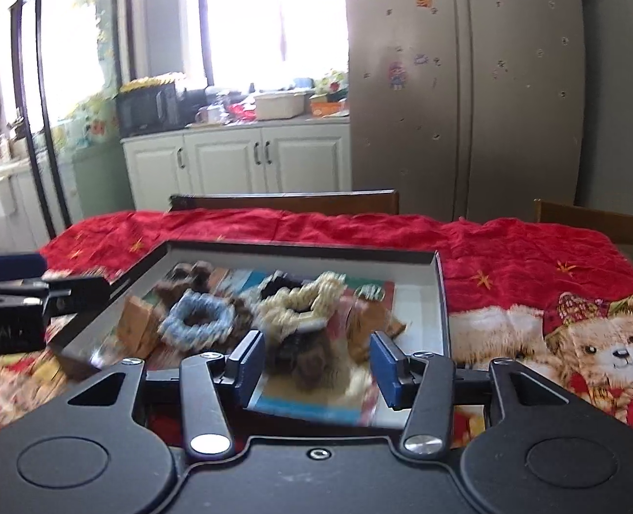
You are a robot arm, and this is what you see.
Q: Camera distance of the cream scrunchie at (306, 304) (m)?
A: 0.292 metres
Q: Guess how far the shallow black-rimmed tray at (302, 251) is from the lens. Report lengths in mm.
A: 388 millimetres
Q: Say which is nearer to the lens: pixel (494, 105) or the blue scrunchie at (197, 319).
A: The blue scrunchie at (197, 319)
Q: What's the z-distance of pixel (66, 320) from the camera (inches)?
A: 13.3 inches
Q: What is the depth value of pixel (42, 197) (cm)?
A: 144.1 centimetres
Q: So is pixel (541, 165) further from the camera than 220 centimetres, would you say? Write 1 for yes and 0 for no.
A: 0
